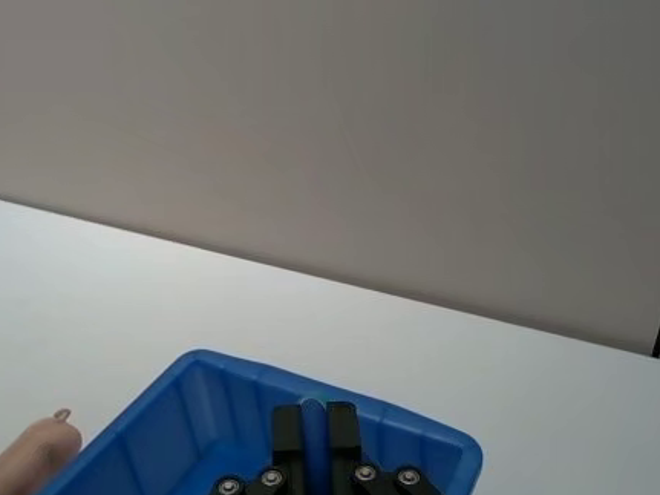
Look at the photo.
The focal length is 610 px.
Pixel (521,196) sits 0.423 m from the camera.
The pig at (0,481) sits 0.310 m from the camera.
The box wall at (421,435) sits 0.288 m from the camera.
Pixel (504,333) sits 0.453 m from the camera.
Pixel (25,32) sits 0.574 m from the camera.
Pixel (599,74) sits 0.366 m from the camera.
